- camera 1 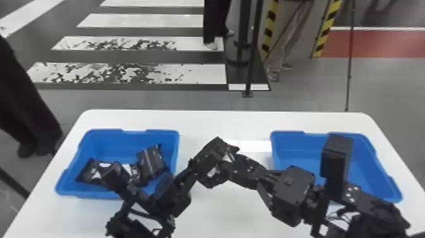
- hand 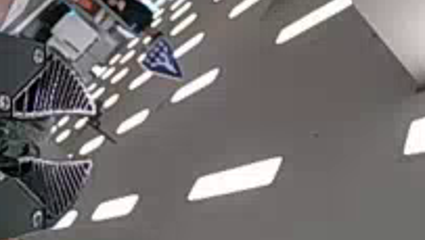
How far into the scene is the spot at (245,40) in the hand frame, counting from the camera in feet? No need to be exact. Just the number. 21
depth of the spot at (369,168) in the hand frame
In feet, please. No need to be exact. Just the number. 9
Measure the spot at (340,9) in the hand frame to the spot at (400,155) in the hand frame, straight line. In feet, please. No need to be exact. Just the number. 9
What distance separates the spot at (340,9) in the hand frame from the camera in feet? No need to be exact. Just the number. 16
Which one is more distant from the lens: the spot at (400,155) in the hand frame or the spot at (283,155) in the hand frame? spot at (283,155) in the hand frame
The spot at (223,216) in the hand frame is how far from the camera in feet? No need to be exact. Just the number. 12
